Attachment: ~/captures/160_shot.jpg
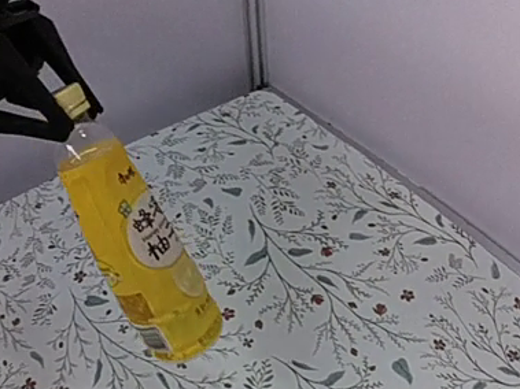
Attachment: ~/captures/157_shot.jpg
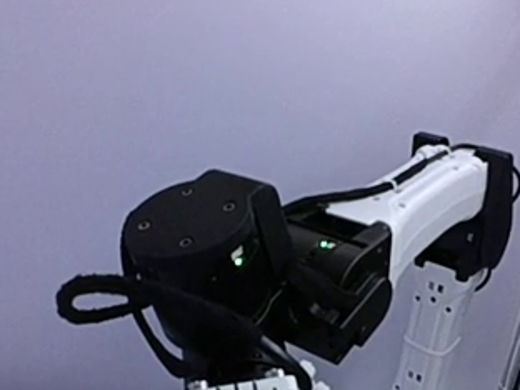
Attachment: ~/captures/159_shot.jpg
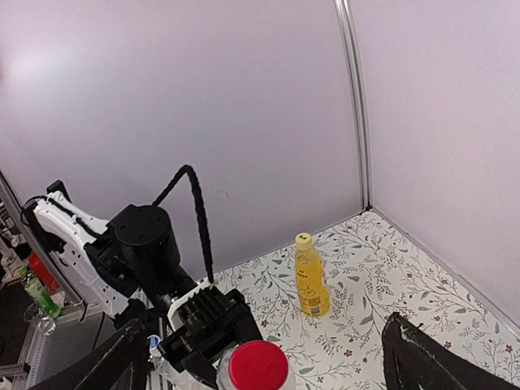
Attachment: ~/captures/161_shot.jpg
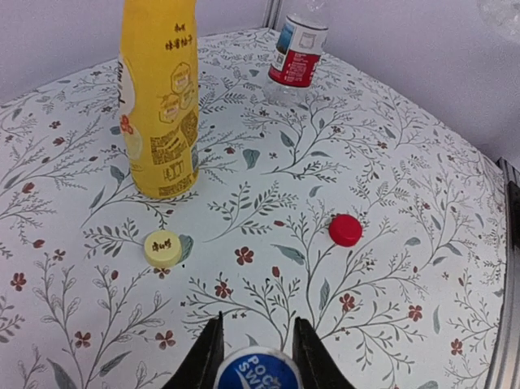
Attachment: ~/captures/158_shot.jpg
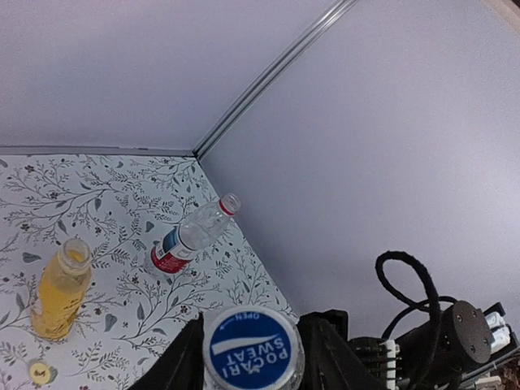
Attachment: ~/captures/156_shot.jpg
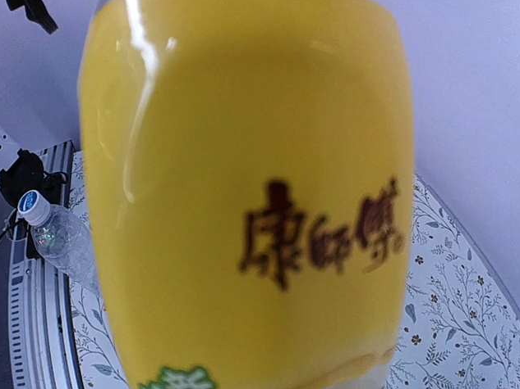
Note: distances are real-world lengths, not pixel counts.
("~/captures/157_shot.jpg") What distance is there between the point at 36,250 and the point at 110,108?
~0.225 meters
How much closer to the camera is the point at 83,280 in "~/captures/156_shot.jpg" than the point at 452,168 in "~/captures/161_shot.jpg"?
0.089 meters
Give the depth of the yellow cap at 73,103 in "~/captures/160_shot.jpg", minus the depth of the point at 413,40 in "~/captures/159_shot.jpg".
-0.207 meters
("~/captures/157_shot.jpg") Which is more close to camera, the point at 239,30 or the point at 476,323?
The point at 239,30
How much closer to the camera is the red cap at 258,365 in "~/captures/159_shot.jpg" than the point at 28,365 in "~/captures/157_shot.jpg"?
0.677 meters
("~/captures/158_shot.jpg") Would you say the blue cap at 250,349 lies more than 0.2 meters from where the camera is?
No
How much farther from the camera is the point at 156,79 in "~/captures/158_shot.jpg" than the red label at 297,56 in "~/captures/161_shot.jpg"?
0.202 meters
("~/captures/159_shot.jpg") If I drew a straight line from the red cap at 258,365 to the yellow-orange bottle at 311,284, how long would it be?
~0.428 meters
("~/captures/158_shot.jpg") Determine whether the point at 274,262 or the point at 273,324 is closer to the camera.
The point at 273,324
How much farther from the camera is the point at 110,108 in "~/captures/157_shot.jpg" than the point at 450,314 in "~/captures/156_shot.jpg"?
0.362 meters
